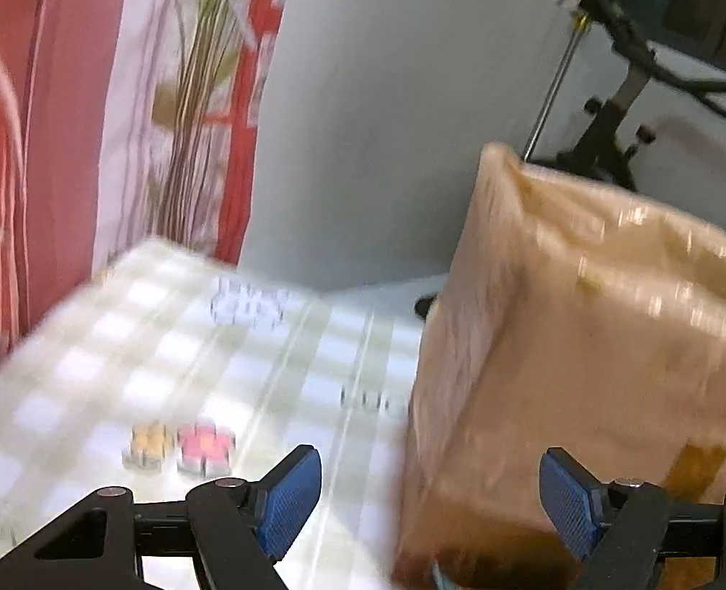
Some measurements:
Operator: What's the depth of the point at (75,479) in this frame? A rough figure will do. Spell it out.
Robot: Twelve inches
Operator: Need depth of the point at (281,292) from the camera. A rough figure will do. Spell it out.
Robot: Twenty-two inches
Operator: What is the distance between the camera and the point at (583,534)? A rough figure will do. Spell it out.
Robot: Four inches
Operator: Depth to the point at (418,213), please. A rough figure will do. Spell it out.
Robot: Sixty-two inches
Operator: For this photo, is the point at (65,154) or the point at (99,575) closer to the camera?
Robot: The point at (99,575)
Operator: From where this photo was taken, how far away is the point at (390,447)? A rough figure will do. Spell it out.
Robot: Fifteen inches
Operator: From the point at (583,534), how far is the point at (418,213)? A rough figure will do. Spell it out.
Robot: Sixty inches
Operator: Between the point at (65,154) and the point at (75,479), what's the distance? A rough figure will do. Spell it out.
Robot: Eleven inches
